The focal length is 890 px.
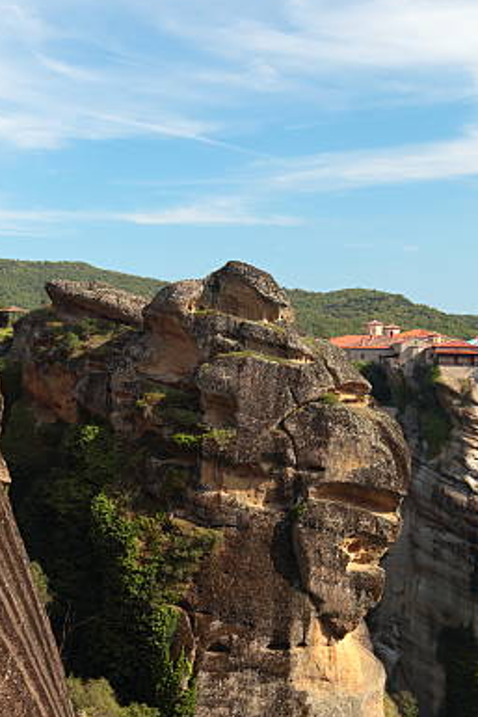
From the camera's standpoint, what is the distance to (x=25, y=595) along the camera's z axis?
42.9 feet

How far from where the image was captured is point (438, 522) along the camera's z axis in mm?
41109

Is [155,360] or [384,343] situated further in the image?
[384,343]

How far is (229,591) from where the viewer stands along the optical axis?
24180mm

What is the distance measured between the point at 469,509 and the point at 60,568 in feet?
66.5

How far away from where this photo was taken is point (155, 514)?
25.3 m

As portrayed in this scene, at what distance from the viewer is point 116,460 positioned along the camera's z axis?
26.6 m

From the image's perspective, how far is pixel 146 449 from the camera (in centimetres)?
2629

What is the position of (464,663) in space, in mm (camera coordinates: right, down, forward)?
(9468, 12786, 38495)

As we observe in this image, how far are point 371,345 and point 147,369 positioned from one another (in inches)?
1440

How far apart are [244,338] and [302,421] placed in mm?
2962

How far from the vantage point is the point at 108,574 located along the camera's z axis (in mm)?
25151

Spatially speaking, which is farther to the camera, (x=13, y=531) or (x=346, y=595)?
(x=346, y=595)

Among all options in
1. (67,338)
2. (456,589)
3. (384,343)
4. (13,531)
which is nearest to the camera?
(13,531)

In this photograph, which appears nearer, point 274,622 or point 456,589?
point 274,622

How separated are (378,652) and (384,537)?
63.3ft

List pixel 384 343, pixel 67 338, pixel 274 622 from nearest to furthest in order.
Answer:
1. pixel 274 622
2. pixel 67 338
3. pixel 384 343

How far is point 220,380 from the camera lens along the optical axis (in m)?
25.1

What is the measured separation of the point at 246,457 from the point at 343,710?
22.3ft

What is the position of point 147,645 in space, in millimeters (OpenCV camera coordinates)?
(-2399, 7525, 24178)

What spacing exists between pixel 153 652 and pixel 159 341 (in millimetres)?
8822

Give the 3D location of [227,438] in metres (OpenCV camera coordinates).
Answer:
(-0.30, 2.19, 24.76)

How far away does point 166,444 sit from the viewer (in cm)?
2601
